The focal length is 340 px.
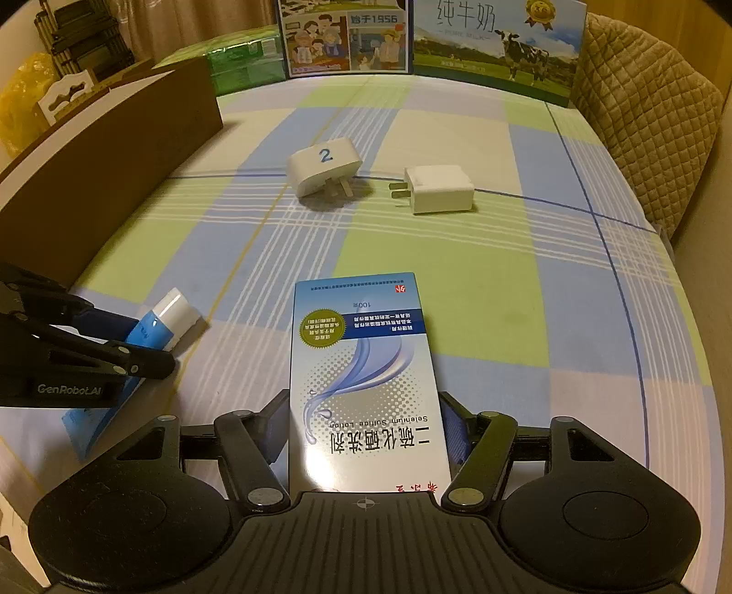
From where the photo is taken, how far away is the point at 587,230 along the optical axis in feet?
0.847

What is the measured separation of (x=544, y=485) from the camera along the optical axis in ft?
0.184

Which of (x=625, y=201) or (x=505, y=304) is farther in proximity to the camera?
(x=625, y=201)

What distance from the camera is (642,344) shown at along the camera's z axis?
189 millimetres

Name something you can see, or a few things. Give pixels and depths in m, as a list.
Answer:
- brown cardboard box wall (106, 178): 0.254 m
- green pack (243, 57): 0.441 m
- white charger (439, 188): 0.254 m

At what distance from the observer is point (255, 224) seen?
276mm

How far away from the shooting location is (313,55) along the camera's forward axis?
46.7cm

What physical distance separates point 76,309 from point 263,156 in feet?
0.872

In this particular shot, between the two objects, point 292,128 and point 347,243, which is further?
point 292,128

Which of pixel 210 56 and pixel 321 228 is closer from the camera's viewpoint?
pixel 321 228

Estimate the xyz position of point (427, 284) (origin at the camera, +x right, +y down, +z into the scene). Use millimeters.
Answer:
(40, -20, 228)

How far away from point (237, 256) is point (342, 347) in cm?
15.9

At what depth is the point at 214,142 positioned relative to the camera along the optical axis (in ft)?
1.243

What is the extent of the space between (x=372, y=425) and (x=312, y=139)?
13.64 inches

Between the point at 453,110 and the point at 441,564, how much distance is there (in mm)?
485

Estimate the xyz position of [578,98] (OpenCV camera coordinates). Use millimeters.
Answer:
(403, -413, 462)

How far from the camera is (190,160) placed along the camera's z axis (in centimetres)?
36.0

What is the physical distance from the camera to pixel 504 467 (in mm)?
67
